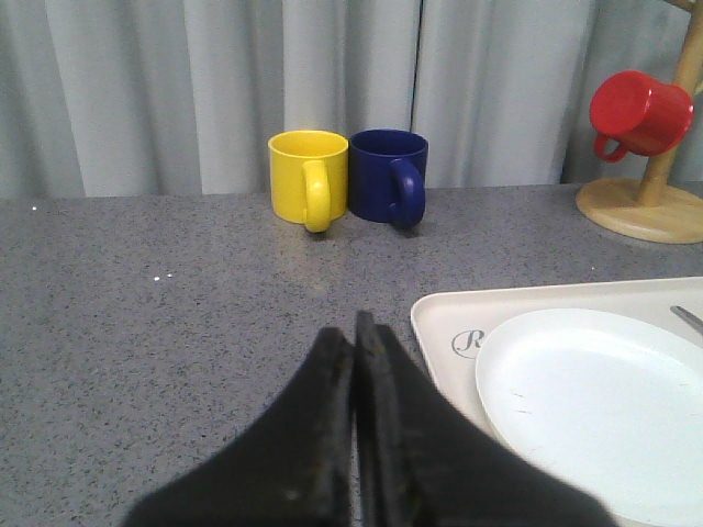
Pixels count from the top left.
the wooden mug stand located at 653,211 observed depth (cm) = 61.5
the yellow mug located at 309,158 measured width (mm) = 86
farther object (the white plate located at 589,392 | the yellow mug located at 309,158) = yellow mug
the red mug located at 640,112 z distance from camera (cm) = 50.7
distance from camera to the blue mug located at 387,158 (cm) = 56.6
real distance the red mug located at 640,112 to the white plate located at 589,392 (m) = 0.278
